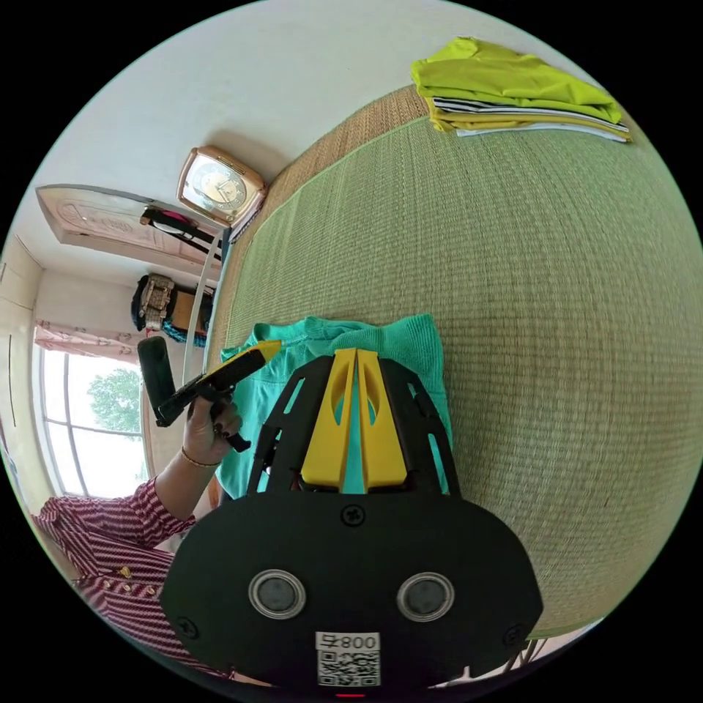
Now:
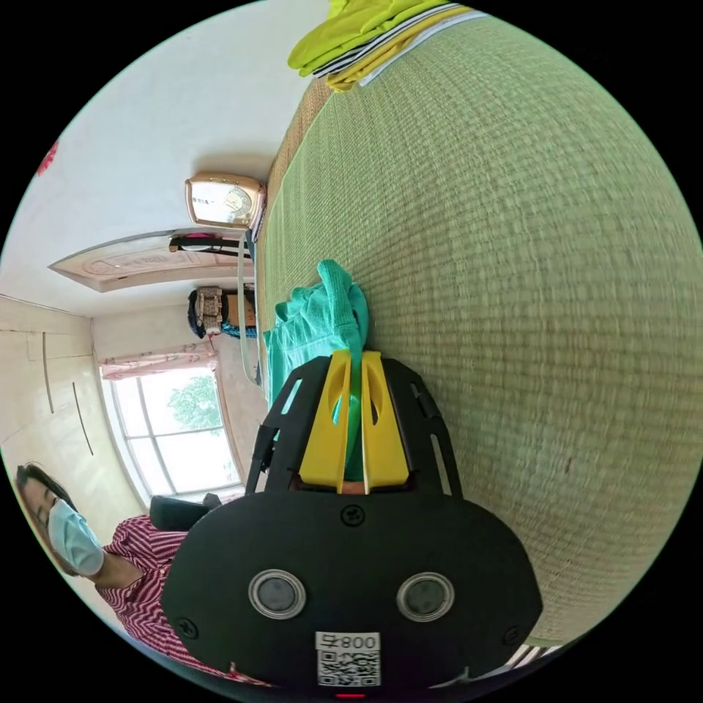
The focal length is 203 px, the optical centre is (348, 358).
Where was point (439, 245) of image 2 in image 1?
[543, 342]
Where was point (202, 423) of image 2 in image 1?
[118, 422]
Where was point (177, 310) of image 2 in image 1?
[122, 291]
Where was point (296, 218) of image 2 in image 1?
[317, 234]
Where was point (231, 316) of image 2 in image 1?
[175, 315]
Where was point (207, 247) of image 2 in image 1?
[179, 232]
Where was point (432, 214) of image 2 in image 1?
[539, 311]
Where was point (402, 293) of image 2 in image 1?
[495, 374]
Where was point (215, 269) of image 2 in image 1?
[175, 260]
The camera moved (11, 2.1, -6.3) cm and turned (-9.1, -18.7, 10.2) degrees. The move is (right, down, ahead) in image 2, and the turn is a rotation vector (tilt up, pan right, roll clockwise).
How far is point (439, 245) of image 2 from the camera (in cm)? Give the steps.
Same point in image 1: (543, 342)
Lens distortion: too large to triangulate
Depth ≈ 11.7 cm
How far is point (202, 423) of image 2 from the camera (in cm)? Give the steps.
Same point in image 1: (118, 422)
Lens distortion: too large to triangulate
Depth ≈ 266.4 cm
